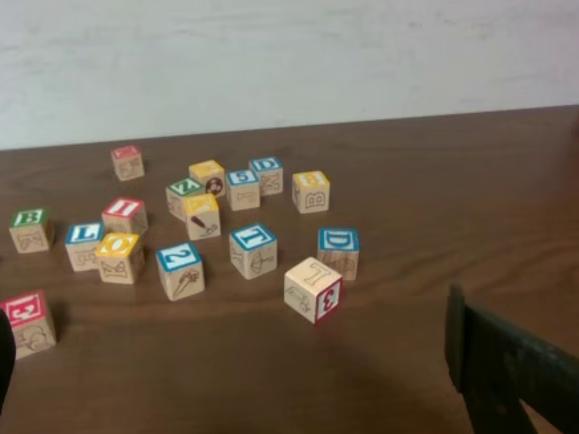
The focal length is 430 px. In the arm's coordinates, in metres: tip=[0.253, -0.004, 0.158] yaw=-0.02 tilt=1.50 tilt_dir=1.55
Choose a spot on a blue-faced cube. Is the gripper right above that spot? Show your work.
Blue-faced cube: pixel (252, 242)
Spot straight below the gripper: below the image
Gap right in the image ≈ 0.009 m
Gap up in the image ≈ 0.219 m
Image right, in the arm's axes = (cos(yaw), sin(yaw)) = (cos(-0.02), sin(-0.02)) = (1.000, -0.020)
Image up, in the arm's axes = (-sin(yaw), cos(yaw)) = (0.020, 1.000)
Move = gap right · image right + gap up · image up = 0.009 · (1.000, -0.020) + 0.219 · (0.020, 1.000) = (0.013, 0.219) m
Target = tip + move = (0.253, -0.004) + (0.013, 0.219) = (0.266, 0.215) m
Length of the move = √(0.013² + 0.219²) = 0.219 m
Lined up (within 0.02 m)? 0.219 ≥ 0.02, so no
